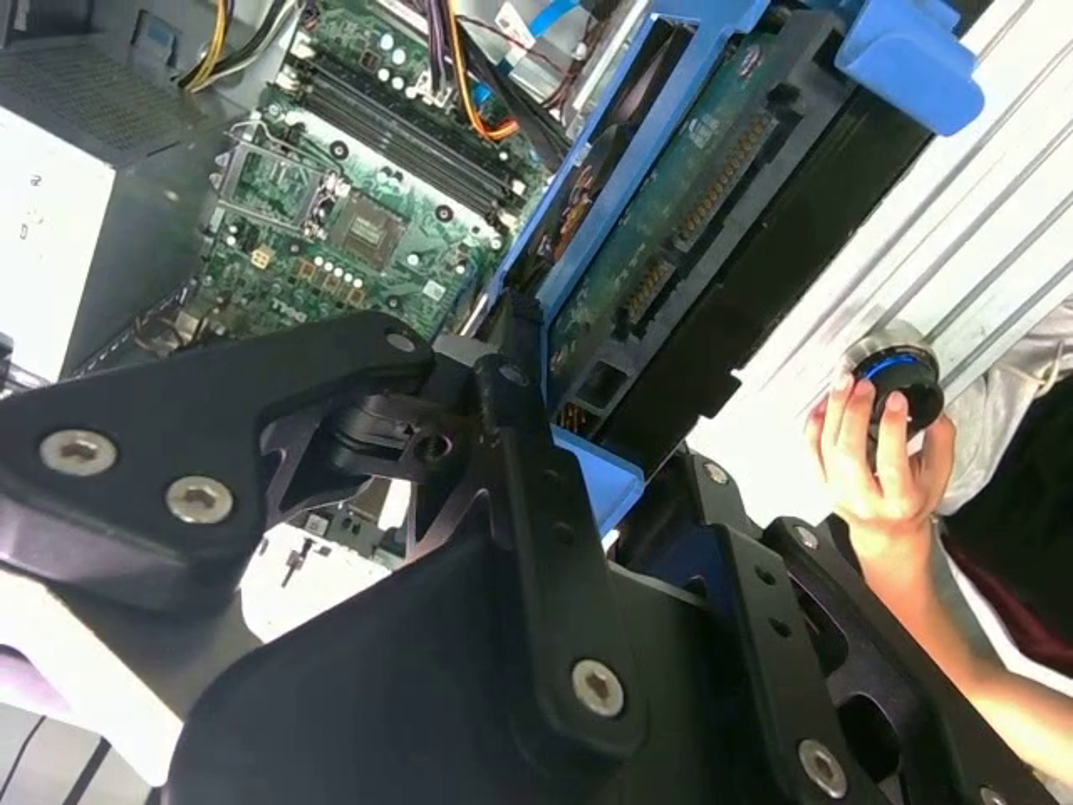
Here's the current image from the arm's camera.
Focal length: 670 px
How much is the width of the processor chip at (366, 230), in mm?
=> 43 mm
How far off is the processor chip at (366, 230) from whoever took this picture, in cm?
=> It's 43.9 cm away.
